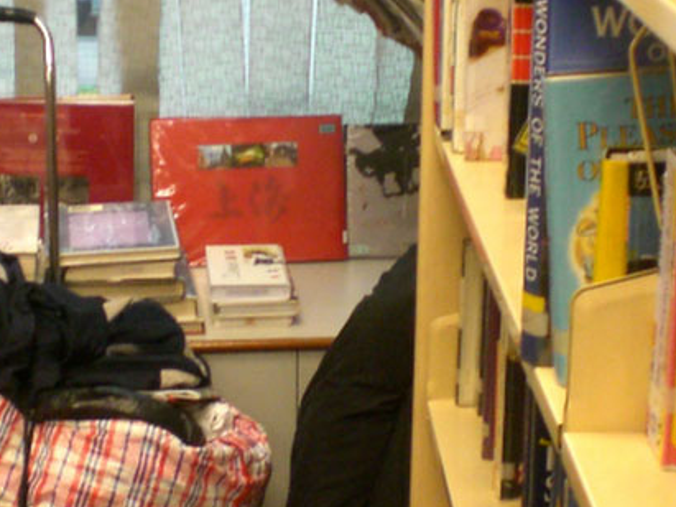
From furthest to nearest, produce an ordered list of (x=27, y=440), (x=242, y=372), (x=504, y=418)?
(x=242, y=372) → (x=27, y=440) → (x=504, y=418)

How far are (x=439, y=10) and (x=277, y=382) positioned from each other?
0.81 meters

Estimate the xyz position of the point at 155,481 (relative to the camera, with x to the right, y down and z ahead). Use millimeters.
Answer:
(-236, 294, 2146)

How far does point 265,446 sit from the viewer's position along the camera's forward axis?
2302 millimetres

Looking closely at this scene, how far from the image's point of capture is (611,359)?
1178mm

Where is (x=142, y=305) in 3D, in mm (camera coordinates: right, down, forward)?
(-278, 74, 2373)

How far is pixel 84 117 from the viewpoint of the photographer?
278 cm

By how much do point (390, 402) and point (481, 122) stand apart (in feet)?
2.16

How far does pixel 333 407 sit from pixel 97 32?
0.91 meters

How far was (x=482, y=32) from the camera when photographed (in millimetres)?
1713

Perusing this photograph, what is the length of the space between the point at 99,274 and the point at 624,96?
1348 mm

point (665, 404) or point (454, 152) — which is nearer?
point (665, 404)

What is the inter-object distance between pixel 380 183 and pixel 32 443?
91 centimetres

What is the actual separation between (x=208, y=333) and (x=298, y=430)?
0.23m

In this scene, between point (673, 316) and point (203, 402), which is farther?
point (203, 402)

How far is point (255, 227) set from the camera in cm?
281

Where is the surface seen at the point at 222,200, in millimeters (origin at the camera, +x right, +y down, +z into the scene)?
(-193, -89, 2802)

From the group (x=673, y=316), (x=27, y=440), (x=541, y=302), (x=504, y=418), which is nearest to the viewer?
(x=673, y=316)

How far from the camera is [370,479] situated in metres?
2.31

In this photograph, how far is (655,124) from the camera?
1.30 meters

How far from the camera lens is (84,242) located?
254 centimetres

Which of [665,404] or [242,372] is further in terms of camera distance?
[242,372]

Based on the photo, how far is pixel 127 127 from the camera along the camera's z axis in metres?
2.79
